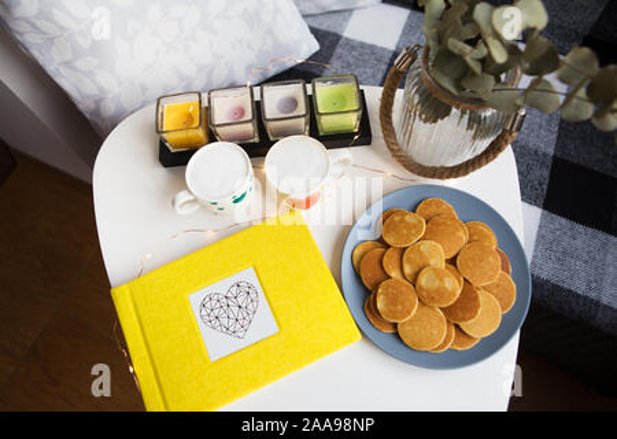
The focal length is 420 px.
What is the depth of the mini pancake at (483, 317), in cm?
61.6
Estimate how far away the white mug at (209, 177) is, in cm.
63.9
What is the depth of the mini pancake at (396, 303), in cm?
61.9
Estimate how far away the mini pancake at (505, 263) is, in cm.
65.2
